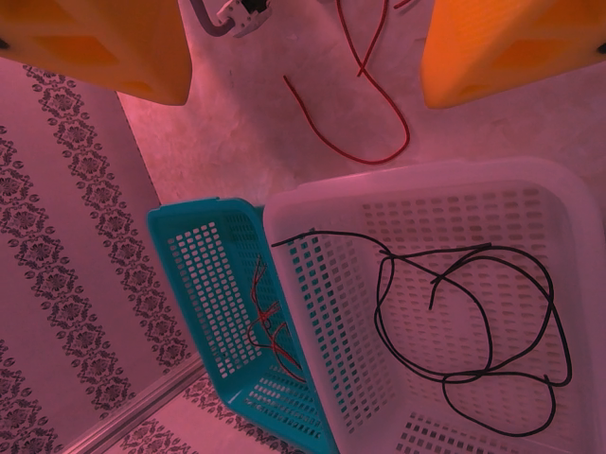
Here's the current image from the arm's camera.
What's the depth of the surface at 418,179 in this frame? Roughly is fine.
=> 24 cm
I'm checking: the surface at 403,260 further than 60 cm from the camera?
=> No
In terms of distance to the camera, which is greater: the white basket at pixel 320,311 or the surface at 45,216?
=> The surface at 45,216
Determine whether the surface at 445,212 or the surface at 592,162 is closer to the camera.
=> The surface at 592,162
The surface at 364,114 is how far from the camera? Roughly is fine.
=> 37 cm
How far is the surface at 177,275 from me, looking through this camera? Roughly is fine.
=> 56 cm
